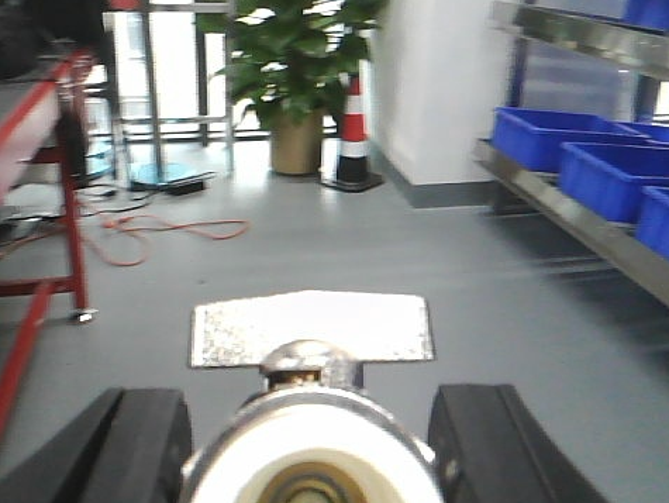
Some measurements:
Question: The flat silver handle located at (310,328) or the surface at (492,496): which one is nearer the camera?
1: the flat silver handle located at (310,328)
2: the surface at (492,496)
Answer: 2

Question: What is the true 3D distance from the surface at (473,104) to the flat silver handle located at (310,328)?
1: 2.88 meters
2: 1.89 meters
Answer: 1

Question: Estimate depth: the surface at (475,123).
1: 3.01 meters
2: 1.50 meters
Answer: 1

Question: Figure out whether the surface at (521,106) or the surface at (609,457) is nearer the camera.
1: the surface at (609,457)
2: the surface at (521,106)
Answer: 1

Question: From where this photo was taken, how far away is the surface at (473,104)?
1: 6.00 meters
2: 3.00 meters
Answer: 2

Question: Which is closer: the surface at (158,413), the surface at (133,293)?
1: the surface at (158,413)
2: the surface at (133,293)
Answer: 1

Question: Could you work out the distance between the surface at (521,106) and the surface at (492,496)?
1: 5.68 meters
2: 3.02 meters
3: 0.85 meters
4: 1.60 meters
Answer: 2

